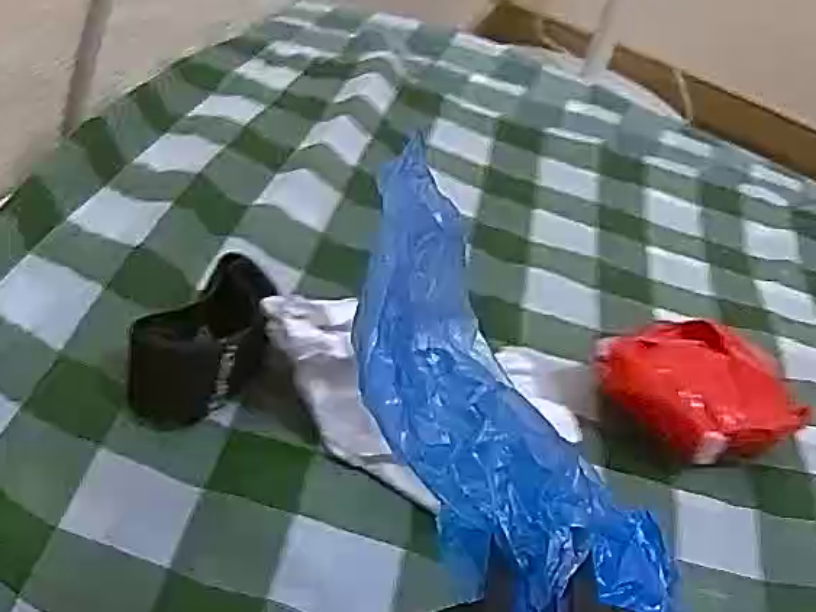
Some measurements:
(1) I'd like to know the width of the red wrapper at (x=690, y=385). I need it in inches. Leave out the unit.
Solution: 2.5
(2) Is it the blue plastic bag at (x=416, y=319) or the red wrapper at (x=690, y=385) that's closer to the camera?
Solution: blue plastic bag
